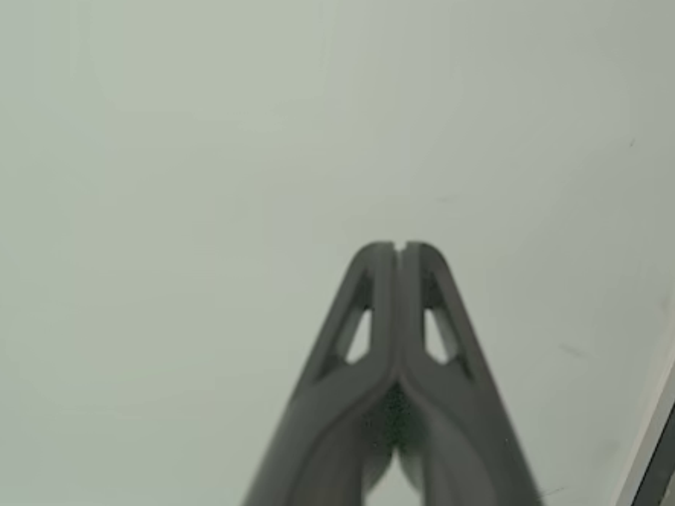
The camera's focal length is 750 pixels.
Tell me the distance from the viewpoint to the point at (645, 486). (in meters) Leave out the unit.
1.01
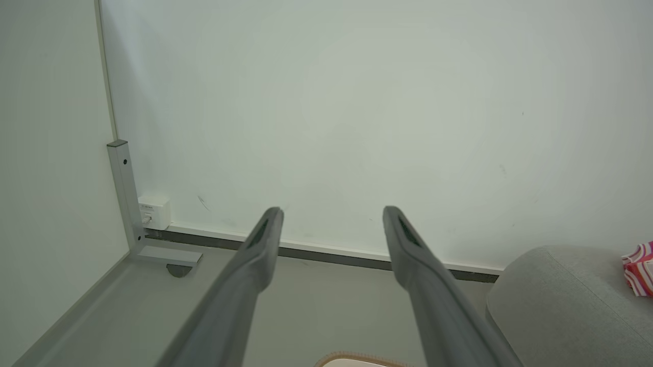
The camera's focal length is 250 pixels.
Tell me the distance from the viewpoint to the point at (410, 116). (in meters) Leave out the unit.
0.67
